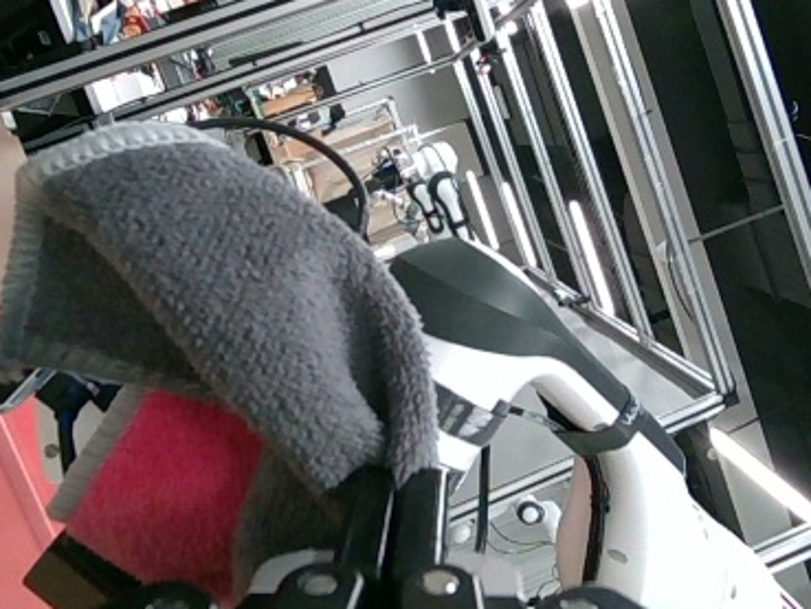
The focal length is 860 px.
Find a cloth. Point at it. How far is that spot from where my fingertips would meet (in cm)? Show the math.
Where the fingertips would meet: at (400, 515), depth ≈ 16.4 cm
Cloth: at (170, 267), depth ≈ 15.0 cm
Forward = object depth − fingertip depth = 15.0 − 16.4 = -1.4 cm
Right of the fingertips ≈ -4.0 cm
Down from the fingertips ≈ -4.9 cm
Distance = √(forward² + right² + down²) = √((-1.4)² + (-4.0)² + (-4.9)²) = 6.5 cm
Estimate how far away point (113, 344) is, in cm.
16.2
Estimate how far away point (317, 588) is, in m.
0.115
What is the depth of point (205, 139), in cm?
16.8
